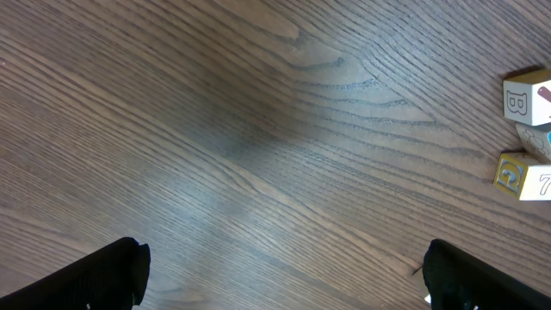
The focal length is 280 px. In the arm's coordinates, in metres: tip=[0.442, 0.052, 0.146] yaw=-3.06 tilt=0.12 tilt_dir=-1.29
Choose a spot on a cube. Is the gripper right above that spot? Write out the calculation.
Cube: at (527, 89)
Spot straight below the gripper: (280, 135)
Error right in the image ≈ 0.172 m
Error up in the image ≈ 0.044 m
Image right, in the arm's axes = (cos(yaw), sin(yaw)) = (cos(-3.06), sin(-3.06)) = (-0.997, -0.082)
Image up, in the arm's axes = (-sin(yaw), cos(yaw)) = (0.082, -0.997)
Move = error right × image right + error up × image up = 0.172 × (-0.997, -0.082) + 0.044 × (0.082, -0.997) = (-0.168, -0.058) m
Target = tip + move = (0.442, 0.052) + (-0.168, -0.058) = (0.274, -0.006) m
Distance to move = √((-0.168)² + (-0.058)²) = 0.178 m
Lined up (within 0.02 m)? 0.178 ≥ 0.02, so no
